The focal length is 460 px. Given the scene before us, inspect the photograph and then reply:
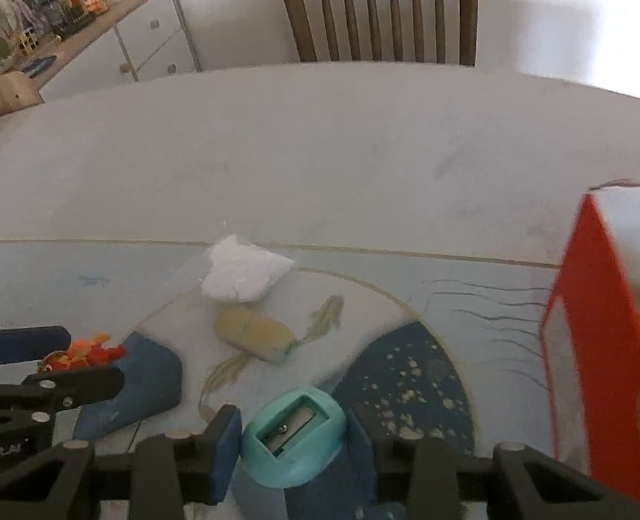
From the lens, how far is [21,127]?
0.577 metres

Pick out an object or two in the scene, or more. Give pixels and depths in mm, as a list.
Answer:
- teal plastic pencil sharpener [295, 437]: 122 mm

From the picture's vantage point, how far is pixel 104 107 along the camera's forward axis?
0.537 metres

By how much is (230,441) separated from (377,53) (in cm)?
108.6

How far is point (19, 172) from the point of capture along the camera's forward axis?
1.585 feet

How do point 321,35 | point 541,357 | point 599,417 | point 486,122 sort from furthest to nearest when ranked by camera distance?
1. point 321,35
2. point 486,122
3. point 541,357
4. point 599,417

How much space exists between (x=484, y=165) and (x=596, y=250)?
198 millimetres

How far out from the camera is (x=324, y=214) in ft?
1.103

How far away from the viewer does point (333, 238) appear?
1.045 ft

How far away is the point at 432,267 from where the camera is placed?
0.952 ft

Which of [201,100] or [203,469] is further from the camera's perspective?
[201,100]

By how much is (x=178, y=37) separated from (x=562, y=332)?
3.797 ft

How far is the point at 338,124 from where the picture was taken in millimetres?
411

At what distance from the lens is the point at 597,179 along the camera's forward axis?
12.85 inches

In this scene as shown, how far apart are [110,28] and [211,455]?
97.4cm

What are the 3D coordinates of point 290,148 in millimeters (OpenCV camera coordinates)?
(-25, -97, 398)

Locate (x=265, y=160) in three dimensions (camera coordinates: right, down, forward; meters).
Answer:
(-0.046, -0.086, 0.392)

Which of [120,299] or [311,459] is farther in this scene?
[120,299]
